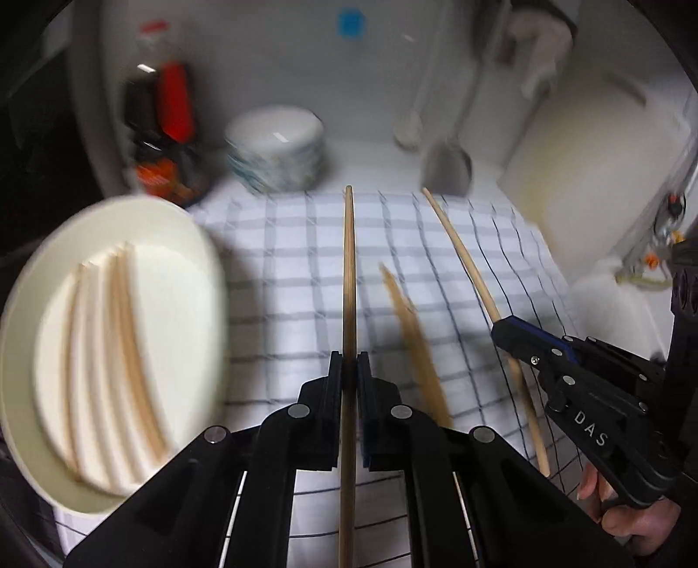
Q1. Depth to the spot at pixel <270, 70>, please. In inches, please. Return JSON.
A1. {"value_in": 10.2}

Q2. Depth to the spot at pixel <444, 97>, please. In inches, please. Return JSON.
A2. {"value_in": 12.8}

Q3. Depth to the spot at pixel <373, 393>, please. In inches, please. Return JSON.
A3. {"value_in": 3.6}

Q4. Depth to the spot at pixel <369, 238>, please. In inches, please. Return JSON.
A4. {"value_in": 12.4}

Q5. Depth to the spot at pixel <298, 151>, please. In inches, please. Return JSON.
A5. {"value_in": 10.6}

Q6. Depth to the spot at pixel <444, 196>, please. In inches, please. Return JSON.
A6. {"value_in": 14.2}

